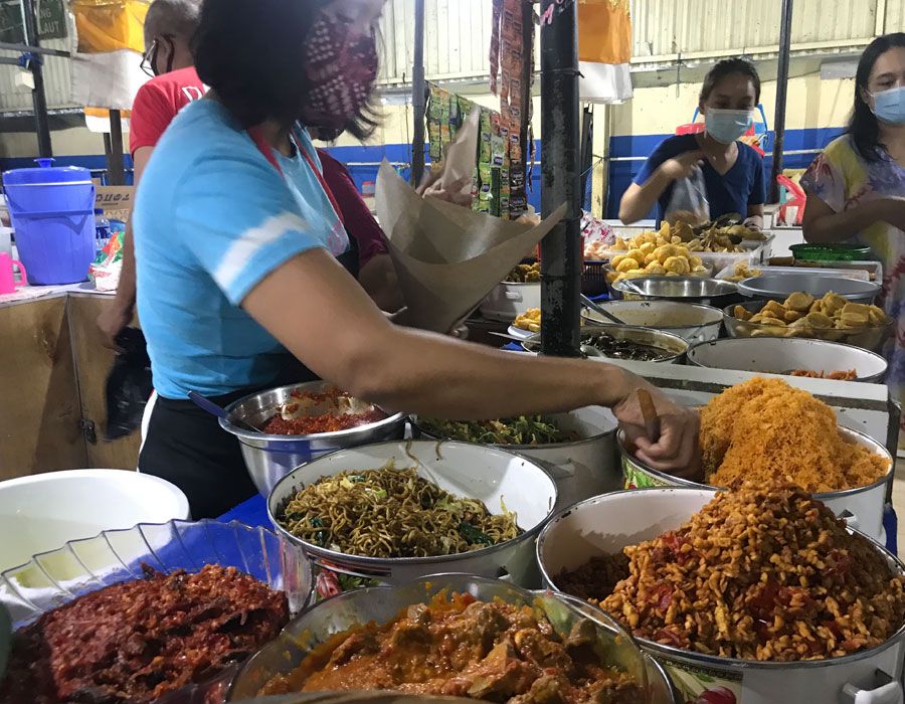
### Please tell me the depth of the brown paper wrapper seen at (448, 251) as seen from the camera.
The camera is 4.9 feet from the brown paper wrapper seen at (448, 251).

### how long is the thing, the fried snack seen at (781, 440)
It's 0.7 feet long.

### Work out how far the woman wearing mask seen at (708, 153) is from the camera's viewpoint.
Somewhere near 10.6 feet.

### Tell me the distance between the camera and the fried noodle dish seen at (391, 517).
It's roughly 3.7 feet from the lens.

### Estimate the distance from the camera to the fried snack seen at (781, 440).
The fried snack seen at (781, 440) sits about 3.9 feet away.

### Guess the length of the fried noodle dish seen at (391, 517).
Looks like 0.9 feet.

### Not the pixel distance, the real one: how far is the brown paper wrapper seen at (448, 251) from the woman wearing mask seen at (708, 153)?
Looks like 6.5 feet.

